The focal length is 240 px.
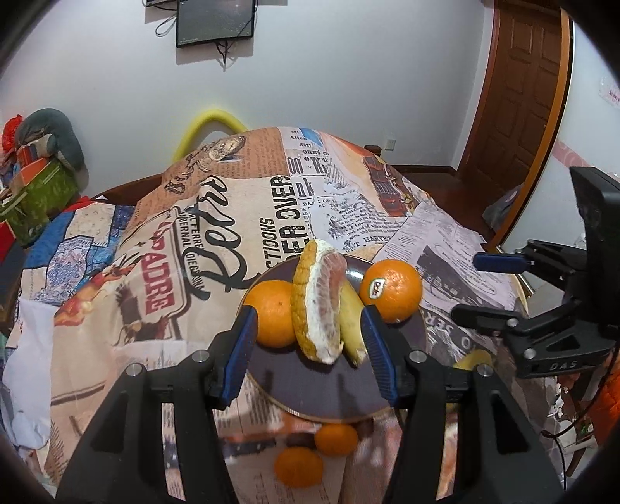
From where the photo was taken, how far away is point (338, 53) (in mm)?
1047

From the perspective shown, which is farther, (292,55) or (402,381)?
(292,55)

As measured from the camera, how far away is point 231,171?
0.45m

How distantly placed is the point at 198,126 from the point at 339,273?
4.233 ft

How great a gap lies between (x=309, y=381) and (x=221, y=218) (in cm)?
28.8

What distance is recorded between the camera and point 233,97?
1.07 m

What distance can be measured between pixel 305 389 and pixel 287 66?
1436 millimetres

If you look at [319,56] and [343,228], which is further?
[319,56]

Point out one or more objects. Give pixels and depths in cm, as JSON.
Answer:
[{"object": "dark round plate", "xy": [310, 391], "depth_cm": 18.4}, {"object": "tablecloth", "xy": [217, 217], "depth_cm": 36.8}, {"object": "peeled pomelo wedge", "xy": [319, 302], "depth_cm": 19.0}]

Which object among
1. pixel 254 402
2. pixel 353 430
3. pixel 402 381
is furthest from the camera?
pixel 254 402

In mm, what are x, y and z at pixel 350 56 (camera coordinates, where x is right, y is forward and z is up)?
(240, 1079, 1169)

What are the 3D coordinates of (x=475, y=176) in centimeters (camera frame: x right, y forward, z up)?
(151.8, 173.9, 67.9)

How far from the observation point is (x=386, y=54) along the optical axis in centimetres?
110.3

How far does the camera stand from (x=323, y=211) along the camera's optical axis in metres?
0.41

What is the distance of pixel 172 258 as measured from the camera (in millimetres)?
281

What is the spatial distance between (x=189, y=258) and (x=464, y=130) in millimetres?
2424

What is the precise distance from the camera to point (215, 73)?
93.5 cm

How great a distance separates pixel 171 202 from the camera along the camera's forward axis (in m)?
0.45
